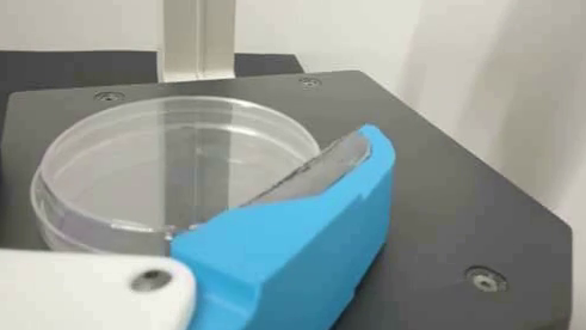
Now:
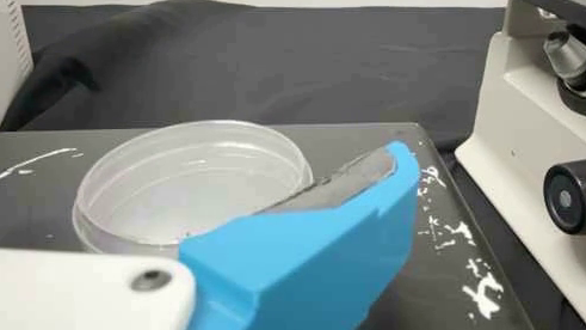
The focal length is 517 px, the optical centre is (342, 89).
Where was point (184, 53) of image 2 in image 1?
out of view
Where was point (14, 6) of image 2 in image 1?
out of view
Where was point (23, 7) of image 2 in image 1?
out of view
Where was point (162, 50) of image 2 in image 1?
out of view
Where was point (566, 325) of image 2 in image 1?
out of view
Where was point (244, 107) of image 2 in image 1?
out of view
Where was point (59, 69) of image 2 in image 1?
out of view
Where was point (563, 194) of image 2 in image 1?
out of view
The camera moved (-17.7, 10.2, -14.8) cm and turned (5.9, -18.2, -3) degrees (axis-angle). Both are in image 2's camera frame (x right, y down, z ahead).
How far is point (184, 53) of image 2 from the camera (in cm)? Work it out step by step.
Same point in image 1: out of view, so can't triangulate
Depth by eye ≈ 75.0 cm
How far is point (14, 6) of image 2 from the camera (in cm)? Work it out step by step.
Same point in image 1: out of view, so can't triangulate
Depth by eye ≈ 55.9 cm
